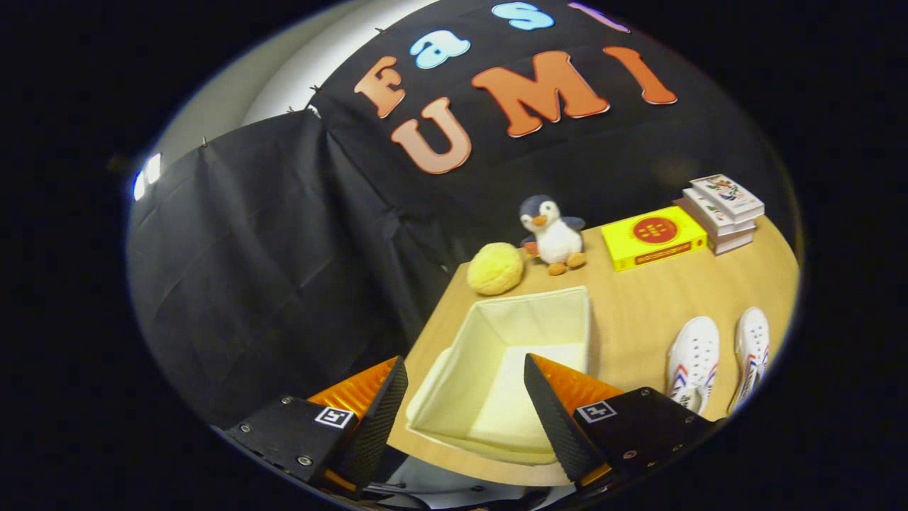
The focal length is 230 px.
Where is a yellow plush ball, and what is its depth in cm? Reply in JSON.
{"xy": [495, 268], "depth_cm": 59.7}
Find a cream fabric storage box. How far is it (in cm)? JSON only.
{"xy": [540, 313], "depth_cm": 34.2}
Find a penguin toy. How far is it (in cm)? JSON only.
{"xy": [555, 234], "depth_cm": 54.9}
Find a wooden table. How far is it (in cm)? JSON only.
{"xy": [638, 304], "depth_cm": 35.6}
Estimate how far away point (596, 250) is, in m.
0.563
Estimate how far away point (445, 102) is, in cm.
62.3
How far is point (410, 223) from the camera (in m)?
1.057
